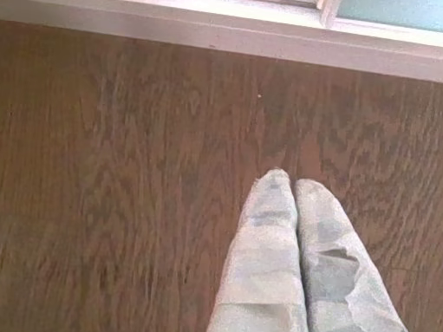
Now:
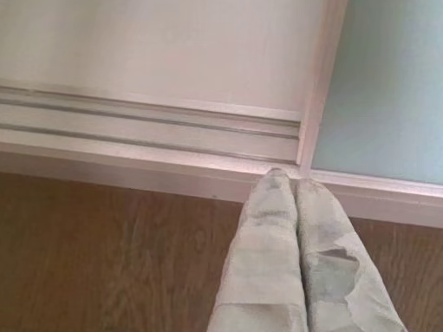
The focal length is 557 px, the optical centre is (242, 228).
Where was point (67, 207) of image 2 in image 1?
[29, 59]
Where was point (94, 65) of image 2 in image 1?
out of view
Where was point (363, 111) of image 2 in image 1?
out of view
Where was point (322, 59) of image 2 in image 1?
out of view
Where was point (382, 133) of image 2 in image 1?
out of view
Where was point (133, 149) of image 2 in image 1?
out of view
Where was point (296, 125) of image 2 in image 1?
out of view
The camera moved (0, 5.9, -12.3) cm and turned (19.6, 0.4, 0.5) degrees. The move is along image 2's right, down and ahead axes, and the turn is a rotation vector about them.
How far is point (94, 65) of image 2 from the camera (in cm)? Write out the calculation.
Same point in image 1: out of view, so can't triangulate
Estimated depth ≈ 77.9 cm
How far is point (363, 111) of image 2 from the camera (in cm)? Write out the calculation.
Same point in image 1: out of view, so can't triangulate
Estimated depth ≈ 60.2 cm
